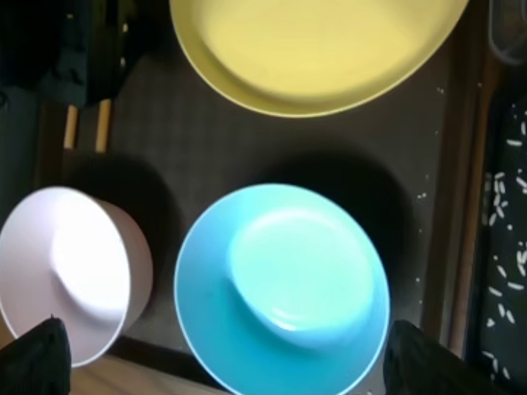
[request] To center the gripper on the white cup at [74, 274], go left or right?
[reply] Left.
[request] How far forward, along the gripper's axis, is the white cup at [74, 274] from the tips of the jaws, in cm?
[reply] Around 23.1 cm.
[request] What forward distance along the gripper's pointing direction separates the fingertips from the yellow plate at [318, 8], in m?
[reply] Around 0.238 m.
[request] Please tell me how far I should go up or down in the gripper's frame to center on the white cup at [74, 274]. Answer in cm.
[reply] Down: 14.2 cm.
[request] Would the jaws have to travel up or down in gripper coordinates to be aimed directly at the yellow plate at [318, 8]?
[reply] Up.
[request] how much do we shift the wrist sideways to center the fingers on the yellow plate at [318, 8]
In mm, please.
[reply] Right: 58 mm.
